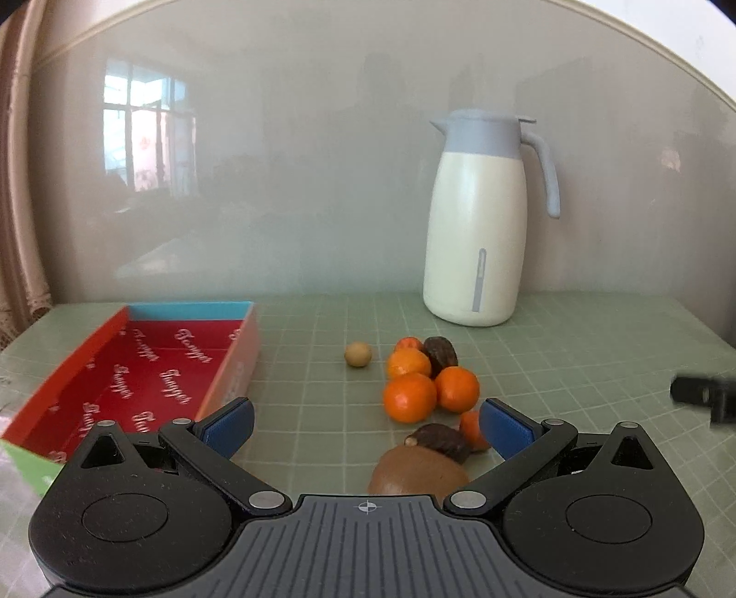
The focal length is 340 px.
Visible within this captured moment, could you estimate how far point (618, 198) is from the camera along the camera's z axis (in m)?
0.466

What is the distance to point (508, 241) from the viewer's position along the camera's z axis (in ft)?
1.217

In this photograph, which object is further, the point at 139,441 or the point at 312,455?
the point at 312,455

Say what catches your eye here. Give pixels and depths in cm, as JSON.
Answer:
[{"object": "kiwi", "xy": [416, 472], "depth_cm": 17.3}, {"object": "dark fruit", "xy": [440, 350], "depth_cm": 31.5}, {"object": "small round fruit", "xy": [358, 354], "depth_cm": 33.3}, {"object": "bench", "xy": [575, 350], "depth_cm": 36.2}, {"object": "box", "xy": [152, 368], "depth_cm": 31.6}, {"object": "jug", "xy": [476, 239], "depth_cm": 36.9}]

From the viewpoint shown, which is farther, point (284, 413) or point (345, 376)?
point (345, 376)

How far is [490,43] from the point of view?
37.0cm

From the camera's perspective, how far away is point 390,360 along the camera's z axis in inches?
11.82

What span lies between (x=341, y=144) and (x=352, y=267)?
0.184 meters

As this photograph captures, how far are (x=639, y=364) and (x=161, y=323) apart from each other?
57.4 cm

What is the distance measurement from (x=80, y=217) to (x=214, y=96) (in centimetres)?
34.2

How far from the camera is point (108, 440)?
0.072 metres

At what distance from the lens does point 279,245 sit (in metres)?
0.499

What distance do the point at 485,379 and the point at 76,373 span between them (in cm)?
39.8

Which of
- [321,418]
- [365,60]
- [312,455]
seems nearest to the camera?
[312,455]

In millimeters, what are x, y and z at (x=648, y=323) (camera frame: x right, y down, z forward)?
(458, 11, 421)

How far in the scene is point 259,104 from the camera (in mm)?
410

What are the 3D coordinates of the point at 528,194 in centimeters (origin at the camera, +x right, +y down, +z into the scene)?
(25.2, -19.1, 47.1)

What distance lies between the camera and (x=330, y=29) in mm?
363
